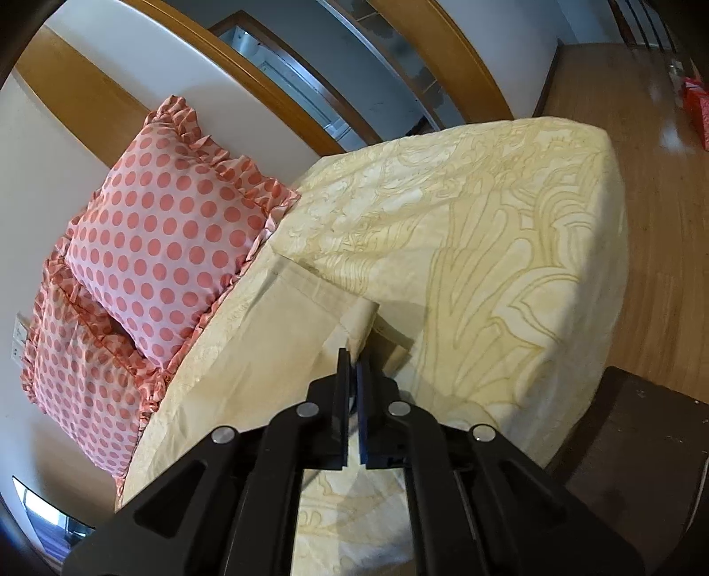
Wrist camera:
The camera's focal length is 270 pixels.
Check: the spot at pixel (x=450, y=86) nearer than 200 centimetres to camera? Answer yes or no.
Yes
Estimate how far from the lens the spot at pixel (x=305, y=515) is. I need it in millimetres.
About 92 millimetres.
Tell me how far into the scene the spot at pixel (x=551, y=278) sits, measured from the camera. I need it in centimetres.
The depth is 8.6 centimetres.
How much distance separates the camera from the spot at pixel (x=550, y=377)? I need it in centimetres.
7.1 centimetres.
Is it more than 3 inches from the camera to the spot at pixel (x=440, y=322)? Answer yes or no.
Yes
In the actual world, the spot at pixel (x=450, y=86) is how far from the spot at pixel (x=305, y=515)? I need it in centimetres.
I get 151.3 centimetres.
